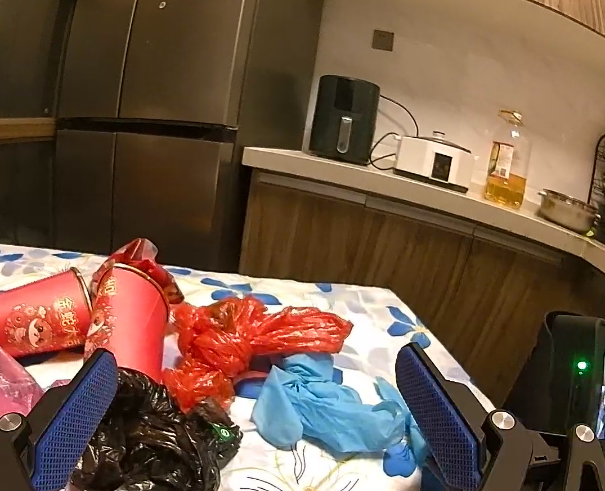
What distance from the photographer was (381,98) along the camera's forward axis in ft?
4.17

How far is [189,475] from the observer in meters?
0.13

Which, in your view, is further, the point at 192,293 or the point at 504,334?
the point at 504,334

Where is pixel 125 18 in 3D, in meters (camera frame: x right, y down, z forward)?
(-0.493, -0.685, 0.749)

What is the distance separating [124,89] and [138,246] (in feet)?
2.56

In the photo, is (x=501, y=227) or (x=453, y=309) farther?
(x=453, y=309)

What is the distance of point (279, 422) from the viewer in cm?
20.3

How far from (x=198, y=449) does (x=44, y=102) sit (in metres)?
1.36

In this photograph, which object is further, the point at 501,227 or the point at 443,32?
the point at 443,32

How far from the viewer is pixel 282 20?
0.88 metres

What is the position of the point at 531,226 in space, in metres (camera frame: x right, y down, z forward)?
(0.587, -0.050, 0.730)

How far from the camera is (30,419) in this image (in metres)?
0.06

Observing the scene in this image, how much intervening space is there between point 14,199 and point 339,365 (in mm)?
1247

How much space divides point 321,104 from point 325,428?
1.11 meters

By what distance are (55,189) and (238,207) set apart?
70.4 cm

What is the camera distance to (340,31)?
1.25 meters

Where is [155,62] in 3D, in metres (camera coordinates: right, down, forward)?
(-0.375, -0.496, 0.761)

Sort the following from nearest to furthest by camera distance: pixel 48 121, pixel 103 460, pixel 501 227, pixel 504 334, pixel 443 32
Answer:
1. pixel 103 460
2. pixel 501 227
3. pixel 504 334
4. pixel 48 121
5. pixel 443 32

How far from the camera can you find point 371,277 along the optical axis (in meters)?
0.89

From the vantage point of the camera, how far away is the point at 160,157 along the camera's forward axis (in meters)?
0.83

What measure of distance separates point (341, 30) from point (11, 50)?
1.29 metres

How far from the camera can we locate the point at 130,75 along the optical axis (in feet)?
2.59

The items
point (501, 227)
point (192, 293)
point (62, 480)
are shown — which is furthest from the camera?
point (501, 227)
